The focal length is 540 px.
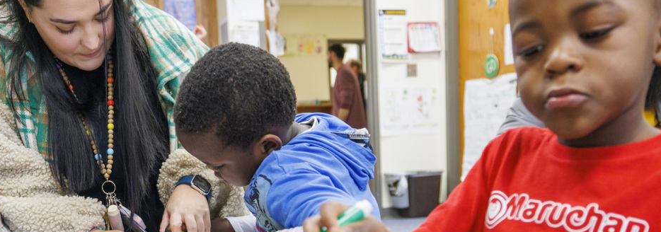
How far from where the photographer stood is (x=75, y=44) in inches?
36.1

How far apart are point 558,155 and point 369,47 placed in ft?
11.1

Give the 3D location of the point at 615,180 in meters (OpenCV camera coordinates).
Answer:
(0.25, 0.06, 0.52)

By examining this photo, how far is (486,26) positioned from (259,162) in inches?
123

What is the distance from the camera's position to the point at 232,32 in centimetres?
350

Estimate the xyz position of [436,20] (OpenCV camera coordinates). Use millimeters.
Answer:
(756, -704, 4027)

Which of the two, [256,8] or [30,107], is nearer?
[30,107]

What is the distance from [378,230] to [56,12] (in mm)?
684

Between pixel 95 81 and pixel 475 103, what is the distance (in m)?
3.06

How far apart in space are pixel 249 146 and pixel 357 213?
1.32ft

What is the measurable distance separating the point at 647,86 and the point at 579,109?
3.1 inches

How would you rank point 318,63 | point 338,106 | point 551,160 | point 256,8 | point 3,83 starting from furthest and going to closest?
point 318,63 > point 338,106 > point 256,8 > point 3,83 > point 551,160

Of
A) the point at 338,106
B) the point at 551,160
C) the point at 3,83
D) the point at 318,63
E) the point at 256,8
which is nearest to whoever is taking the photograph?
the point at 551,160

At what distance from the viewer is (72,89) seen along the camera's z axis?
102 cm

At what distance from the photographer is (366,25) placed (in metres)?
3.90

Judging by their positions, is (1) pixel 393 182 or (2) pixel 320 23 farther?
(2) pixel 320 23

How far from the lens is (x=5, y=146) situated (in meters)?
0.86

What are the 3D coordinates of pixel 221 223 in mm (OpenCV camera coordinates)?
(-199, 196, 967)

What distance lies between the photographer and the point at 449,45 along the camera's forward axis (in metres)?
3.98

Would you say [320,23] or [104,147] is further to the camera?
[320,23]

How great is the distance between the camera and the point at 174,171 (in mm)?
1004

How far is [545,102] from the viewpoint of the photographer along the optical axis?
19.5 inches

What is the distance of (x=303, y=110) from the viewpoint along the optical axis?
21.1 ft
